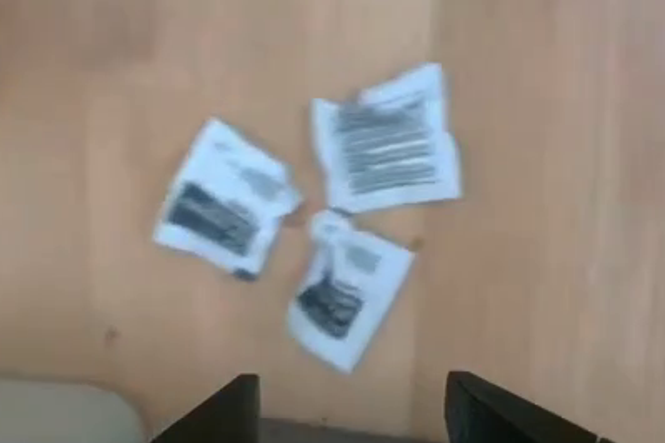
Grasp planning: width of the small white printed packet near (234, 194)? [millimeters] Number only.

47

